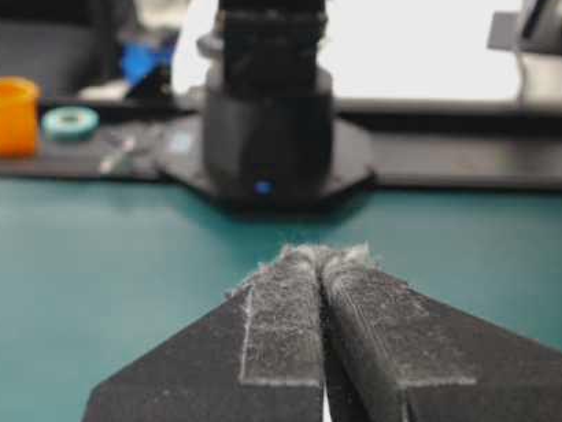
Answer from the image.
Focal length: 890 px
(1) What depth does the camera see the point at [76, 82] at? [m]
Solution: 1.715 meters.
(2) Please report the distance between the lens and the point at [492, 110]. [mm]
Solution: 988 millimeters.
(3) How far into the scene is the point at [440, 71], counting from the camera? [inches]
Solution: 51.7 inches.
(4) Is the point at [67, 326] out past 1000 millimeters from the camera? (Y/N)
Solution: N.
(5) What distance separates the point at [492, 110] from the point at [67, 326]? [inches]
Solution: 21.9 inches.
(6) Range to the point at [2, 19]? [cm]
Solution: 192.4 centimeters.
